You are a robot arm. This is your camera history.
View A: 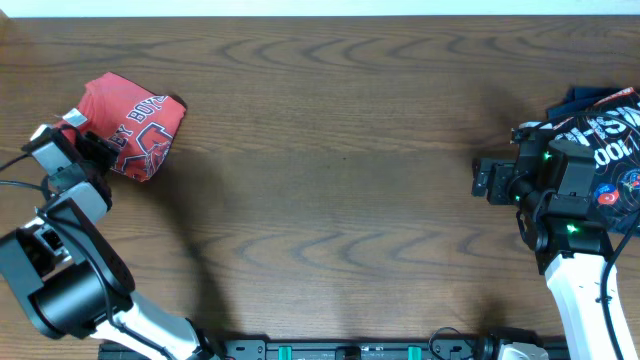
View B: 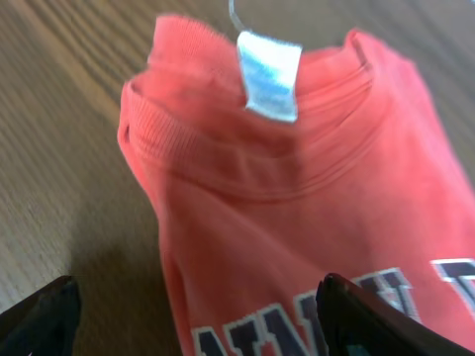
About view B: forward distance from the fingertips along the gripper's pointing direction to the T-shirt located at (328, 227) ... 3.8 cm
